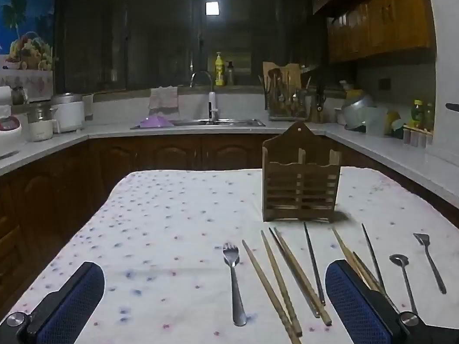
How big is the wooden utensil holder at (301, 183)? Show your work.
Physical size ~ 19.5 cm
Opposite edges: (300, 221), (302, 121)
Apparent size = sqrt((302 - 300)**2 + (221 - 121)**2) = 100 px
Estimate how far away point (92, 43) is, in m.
1.991
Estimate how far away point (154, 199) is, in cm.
61.4
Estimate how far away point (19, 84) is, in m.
1.552
